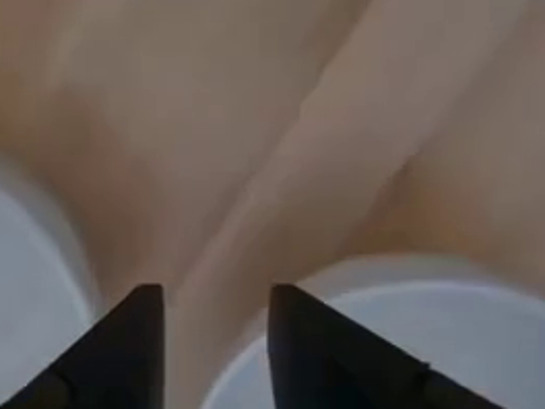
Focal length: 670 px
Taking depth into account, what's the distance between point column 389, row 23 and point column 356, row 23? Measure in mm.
12
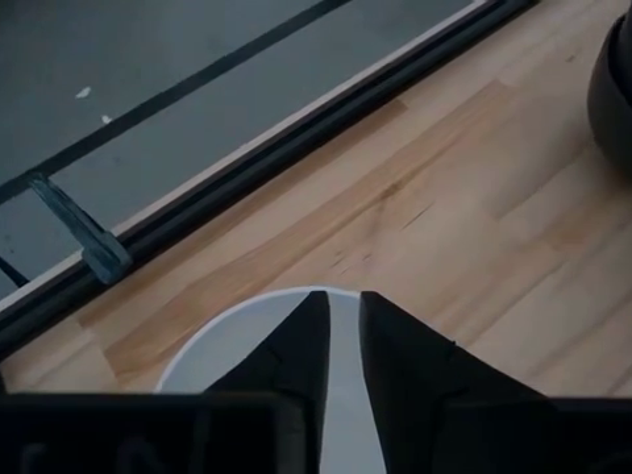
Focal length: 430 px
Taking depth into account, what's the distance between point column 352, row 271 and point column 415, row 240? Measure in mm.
50
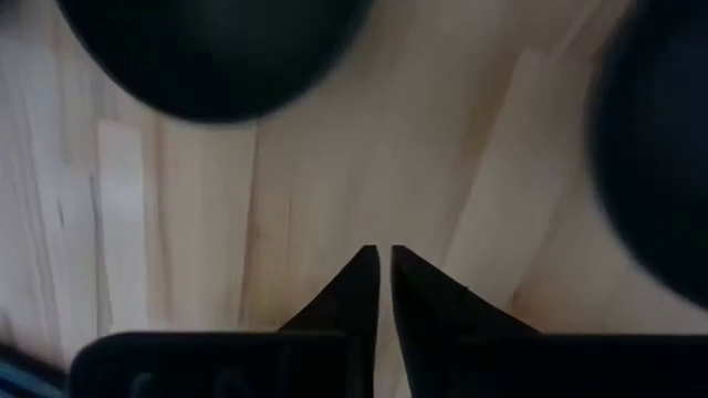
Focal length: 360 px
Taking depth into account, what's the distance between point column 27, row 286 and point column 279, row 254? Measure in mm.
301
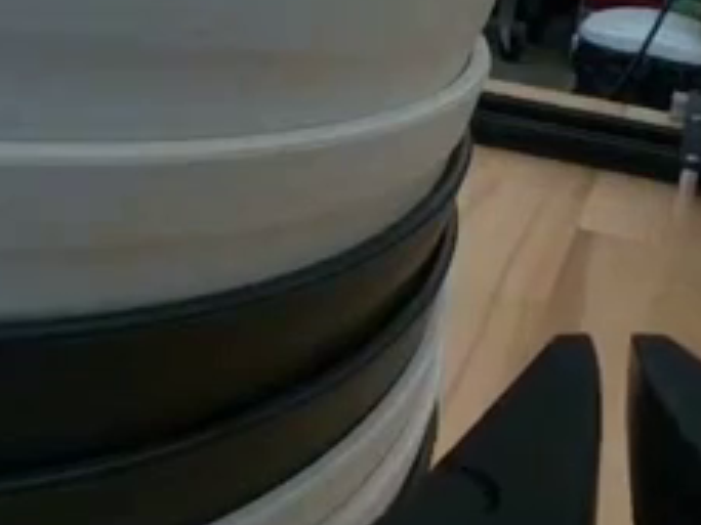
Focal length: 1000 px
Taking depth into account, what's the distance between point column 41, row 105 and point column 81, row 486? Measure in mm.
47
